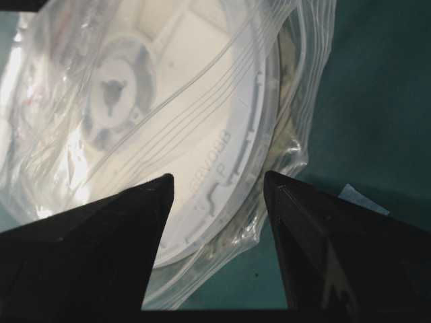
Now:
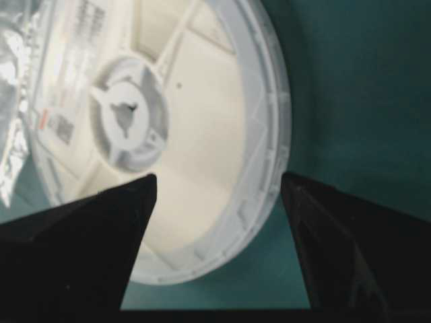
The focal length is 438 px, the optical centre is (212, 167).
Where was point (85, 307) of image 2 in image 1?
on the gripper
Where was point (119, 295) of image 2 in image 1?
on the gripper
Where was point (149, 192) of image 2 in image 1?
on the gripper
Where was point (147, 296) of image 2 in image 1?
out of view
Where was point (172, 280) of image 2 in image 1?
out of view
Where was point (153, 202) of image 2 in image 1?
on the gripper
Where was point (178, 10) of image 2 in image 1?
out of view
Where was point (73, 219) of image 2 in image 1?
on the gripper
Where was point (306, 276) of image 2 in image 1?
on the gripper
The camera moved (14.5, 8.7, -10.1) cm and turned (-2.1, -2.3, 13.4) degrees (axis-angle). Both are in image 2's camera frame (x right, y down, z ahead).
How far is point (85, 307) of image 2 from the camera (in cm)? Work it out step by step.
Same point in image 1: it moves with the camera, so can't triangulate
Depth ~ 11.5 cm
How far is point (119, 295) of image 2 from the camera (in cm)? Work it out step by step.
Same point in image 1: it moves with the camera, so can't triangulate
Depth ~ 12.6 cm
